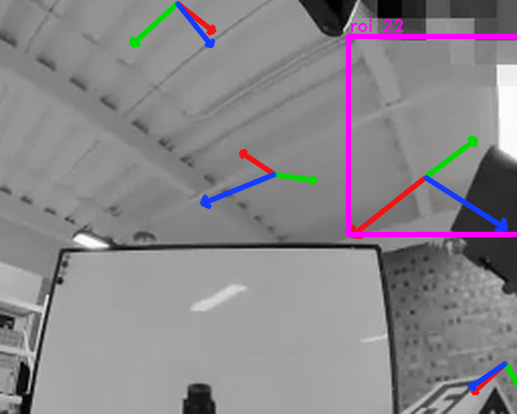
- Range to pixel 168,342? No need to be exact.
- ~82 cm
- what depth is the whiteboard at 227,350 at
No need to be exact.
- ~82 cm
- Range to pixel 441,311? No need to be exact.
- ~215 cm
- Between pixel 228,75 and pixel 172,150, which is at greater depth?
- Pixel 172,150
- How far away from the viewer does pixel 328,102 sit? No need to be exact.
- ~195 cm
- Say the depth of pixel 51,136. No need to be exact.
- ~191 cm
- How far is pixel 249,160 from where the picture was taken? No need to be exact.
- ~234 cm
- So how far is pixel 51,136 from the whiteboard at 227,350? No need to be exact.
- ~201 cm
